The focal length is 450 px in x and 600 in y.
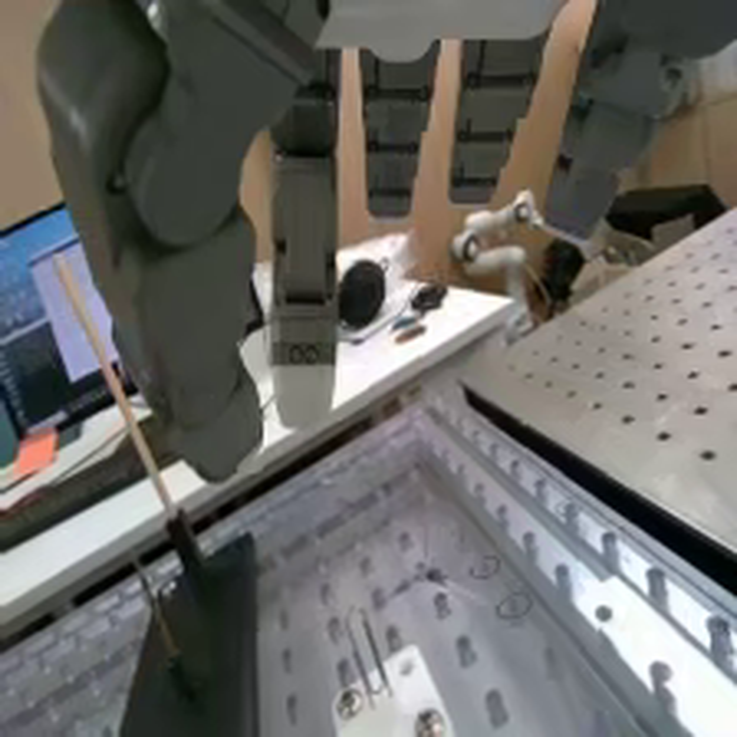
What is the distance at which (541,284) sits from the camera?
2.963m

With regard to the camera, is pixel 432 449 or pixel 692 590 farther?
pixel 432 449

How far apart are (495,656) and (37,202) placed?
2.995m

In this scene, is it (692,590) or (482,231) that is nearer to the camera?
(692,590)

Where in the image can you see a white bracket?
[393, 705]

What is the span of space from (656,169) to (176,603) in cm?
304.7

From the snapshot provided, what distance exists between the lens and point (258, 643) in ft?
0.784

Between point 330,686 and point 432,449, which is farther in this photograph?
point 432,449

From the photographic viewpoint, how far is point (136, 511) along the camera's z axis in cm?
66.5

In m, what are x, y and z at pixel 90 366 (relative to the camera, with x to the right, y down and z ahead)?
(-0.589, 0.000, 0.932)

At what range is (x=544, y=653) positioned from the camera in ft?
0.567

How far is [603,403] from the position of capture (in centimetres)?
28.9

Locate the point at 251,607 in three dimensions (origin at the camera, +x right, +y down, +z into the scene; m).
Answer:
(-0.070, 0.103, 0.257)

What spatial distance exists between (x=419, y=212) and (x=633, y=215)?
3.704 feet

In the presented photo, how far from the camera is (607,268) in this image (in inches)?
85.16

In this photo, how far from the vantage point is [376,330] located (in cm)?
90.6

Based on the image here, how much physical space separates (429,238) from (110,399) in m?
2.101

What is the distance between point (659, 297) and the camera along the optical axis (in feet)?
1.231
